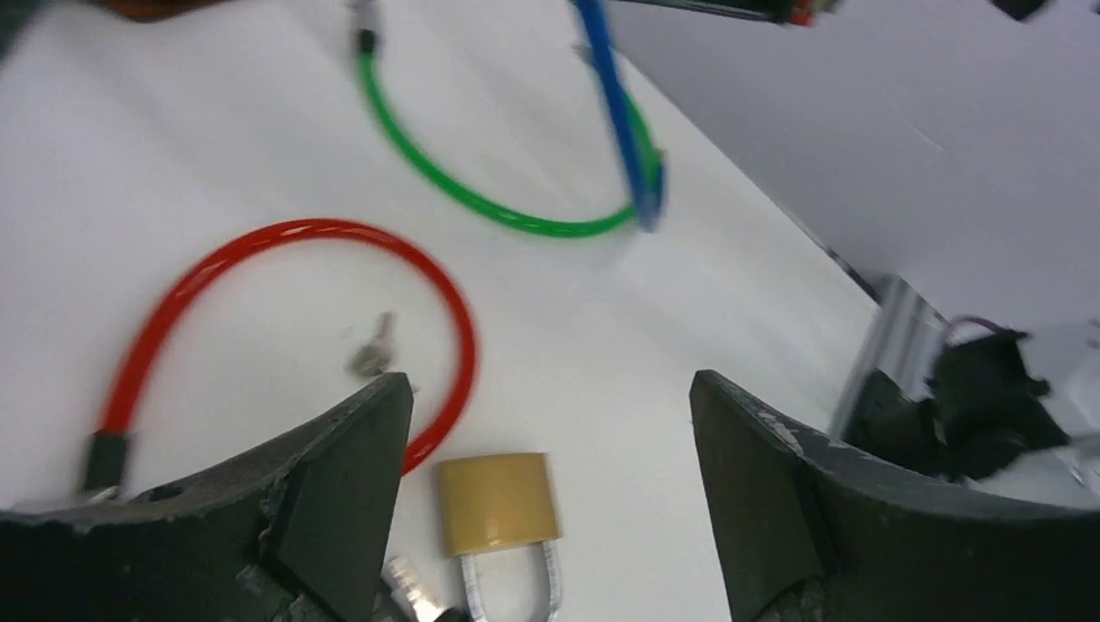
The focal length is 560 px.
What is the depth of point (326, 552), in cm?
9.3
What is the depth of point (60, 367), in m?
0.263
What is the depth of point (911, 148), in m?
0.631
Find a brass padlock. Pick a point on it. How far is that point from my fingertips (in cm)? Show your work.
Where the fingertips would meet: at (551, 383), depth ~ 14.9 cm
Brass padlock: at (494, 486), depth ~ 31.0 cm
Ahead = object depth - fingertip depth = 31.0 - 14.9 = 16.1 cm
Right of the fingertips ~ -3.3 cm
Down from the fingertips ~ 7.8 cm
Distance = sqrt(ahead**2 + right**2 + down**2) = sqrt(16.1**2 + (-3.3)**2 + 7.8**2) = 18.2 cm
